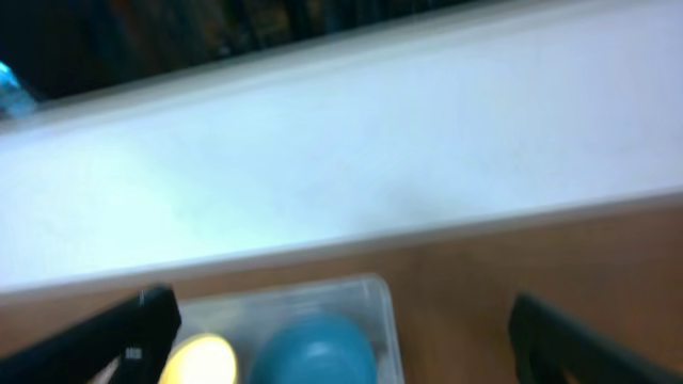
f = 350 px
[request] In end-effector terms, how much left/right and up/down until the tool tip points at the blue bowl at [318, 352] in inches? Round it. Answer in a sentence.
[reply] Move 1 inch left and 13 inches down to align with the blue bowl at [318, 352].
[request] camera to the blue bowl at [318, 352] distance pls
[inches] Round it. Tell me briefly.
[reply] Roughly 19 inches.
